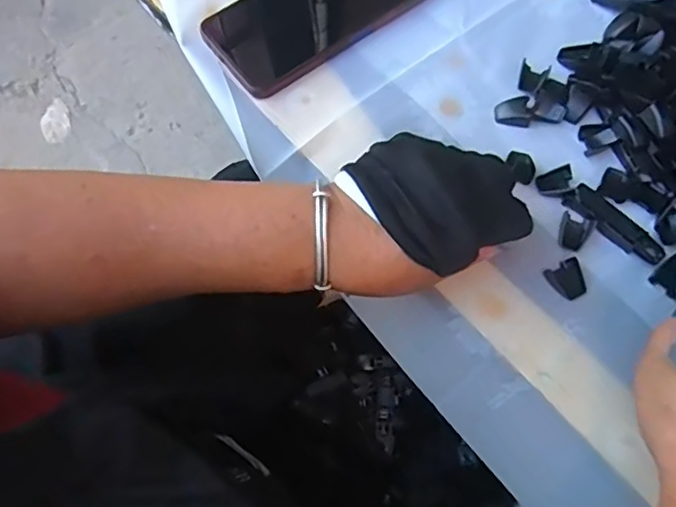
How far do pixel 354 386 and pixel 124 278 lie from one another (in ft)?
0.97

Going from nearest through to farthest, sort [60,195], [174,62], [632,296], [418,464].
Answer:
1. [60,195]
2. [632,296]
3. [418,464]
4. [174,62]

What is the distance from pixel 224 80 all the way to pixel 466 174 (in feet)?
0.64

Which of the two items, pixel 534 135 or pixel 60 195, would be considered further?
pixel 534 135

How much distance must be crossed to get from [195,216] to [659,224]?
0.908 ft

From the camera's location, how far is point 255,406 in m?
0.48

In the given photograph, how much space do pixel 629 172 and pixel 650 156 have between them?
0.051ft

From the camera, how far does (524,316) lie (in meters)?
0.36

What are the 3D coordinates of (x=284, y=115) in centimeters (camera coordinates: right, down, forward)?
(-3.6, -9.4, 41.8)

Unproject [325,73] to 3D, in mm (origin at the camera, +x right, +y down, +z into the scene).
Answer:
(-8, -126, 428)

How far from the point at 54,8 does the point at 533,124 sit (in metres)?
0.93

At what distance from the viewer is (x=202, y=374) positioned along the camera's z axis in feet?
1.47

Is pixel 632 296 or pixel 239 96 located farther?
pixel 239 96

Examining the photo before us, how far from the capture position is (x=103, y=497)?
8.88 inches

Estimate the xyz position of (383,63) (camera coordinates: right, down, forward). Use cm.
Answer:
(3.1, -13.2, 42.6)

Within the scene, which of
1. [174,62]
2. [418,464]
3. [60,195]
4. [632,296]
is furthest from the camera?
[174,62]

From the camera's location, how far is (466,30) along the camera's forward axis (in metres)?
0.43

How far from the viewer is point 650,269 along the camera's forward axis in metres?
0.37

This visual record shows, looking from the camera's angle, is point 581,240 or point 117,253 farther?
point 581,240

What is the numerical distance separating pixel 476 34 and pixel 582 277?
18.9 centimetres

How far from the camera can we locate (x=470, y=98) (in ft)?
1.36

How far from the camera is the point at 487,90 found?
41.9 centimetres

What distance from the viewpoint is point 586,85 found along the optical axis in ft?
1.35
